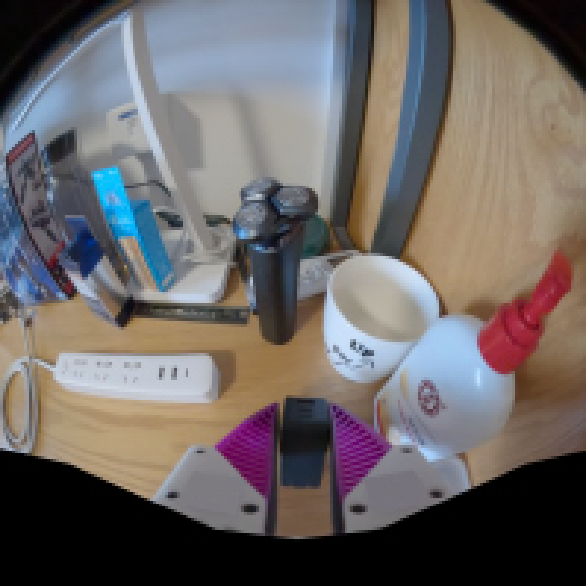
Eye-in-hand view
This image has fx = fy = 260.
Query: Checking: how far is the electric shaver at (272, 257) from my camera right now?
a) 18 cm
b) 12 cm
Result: a
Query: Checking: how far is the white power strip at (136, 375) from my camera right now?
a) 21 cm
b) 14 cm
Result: a
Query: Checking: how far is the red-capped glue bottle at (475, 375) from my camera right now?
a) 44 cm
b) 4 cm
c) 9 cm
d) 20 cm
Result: c
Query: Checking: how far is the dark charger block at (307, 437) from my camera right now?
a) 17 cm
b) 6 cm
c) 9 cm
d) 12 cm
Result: d
